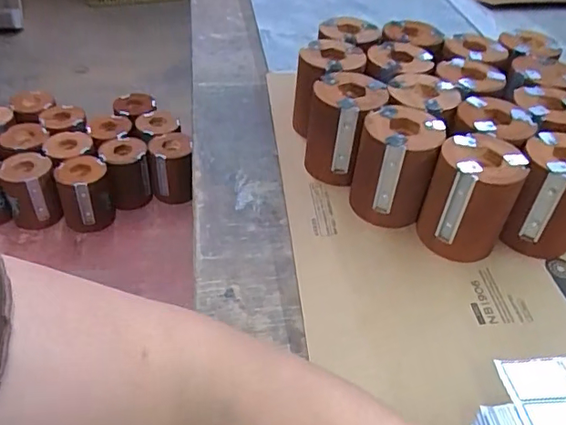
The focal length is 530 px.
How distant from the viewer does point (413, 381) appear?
44.3cm

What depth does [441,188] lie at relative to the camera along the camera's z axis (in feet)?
1.653

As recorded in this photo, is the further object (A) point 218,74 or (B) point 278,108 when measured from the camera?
(A) point 218,74

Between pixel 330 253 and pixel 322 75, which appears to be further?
pixel 322 75

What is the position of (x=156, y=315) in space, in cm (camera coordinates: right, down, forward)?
(-5.3, 4.3, 22.2)

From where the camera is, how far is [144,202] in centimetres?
91.5

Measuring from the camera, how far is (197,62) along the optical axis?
82.8 centimetres

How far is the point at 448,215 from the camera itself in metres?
0.508

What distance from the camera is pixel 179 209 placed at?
3.022 feet

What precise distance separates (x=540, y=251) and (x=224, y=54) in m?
0.597

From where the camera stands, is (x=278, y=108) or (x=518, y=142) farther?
(x=278, y=108)

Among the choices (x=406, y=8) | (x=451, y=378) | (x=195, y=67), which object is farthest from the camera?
(x=406, y=8)

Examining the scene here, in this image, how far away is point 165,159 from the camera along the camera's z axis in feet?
2.904

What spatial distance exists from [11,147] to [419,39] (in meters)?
0.660

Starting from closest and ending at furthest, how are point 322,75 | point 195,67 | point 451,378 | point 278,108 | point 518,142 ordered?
point 451,378 < point 518,142 < point 322,75 < point 278,108 < point 195,67

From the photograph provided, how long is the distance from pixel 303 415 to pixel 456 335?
286 mm

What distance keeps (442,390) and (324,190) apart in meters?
0.253

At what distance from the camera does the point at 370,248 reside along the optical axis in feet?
1.762

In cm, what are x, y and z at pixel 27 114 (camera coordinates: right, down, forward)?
(-45.8, -17.6, 95.4)

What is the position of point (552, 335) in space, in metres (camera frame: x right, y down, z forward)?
(0.239, 0.109, 0.471)

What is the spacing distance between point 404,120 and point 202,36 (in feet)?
1.770

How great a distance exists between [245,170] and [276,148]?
0.060 metres

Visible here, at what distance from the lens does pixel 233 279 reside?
51.1 cm
